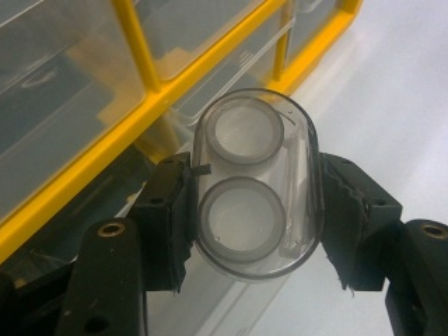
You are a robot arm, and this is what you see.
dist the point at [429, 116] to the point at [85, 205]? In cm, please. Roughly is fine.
32 centimeters
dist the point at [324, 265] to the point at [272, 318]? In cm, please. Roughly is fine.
5 centimeters
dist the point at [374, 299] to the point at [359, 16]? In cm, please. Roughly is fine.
30 centimeters
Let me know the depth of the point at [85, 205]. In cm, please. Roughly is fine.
25 centimeters
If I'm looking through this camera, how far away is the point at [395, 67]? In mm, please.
308 millimeters
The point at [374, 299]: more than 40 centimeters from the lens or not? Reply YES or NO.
NO
